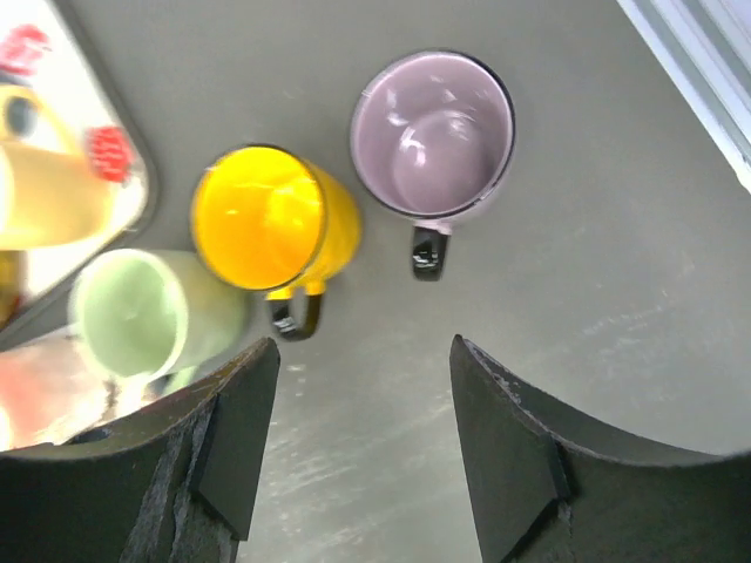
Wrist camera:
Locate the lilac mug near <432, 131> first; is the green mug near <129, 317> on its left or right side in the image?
left

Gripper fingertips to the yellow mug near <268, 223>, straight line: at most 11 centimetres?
no

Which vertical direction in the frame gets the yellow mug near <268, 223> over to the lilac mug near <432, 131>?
up

